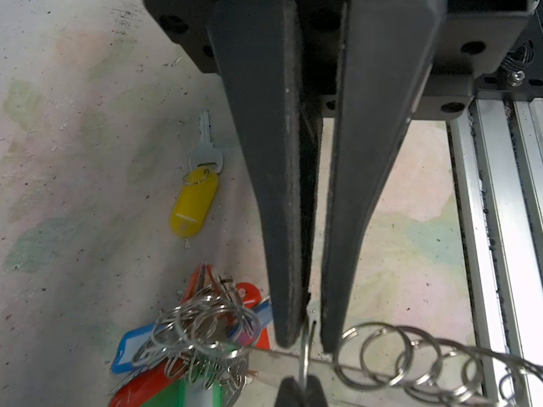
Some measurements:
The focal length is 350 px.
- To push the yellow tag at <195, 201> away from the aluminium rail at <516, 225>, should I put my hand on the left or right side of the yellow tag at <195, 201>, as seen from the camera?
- right
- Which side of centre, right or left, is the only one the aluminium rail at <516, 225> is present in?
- right
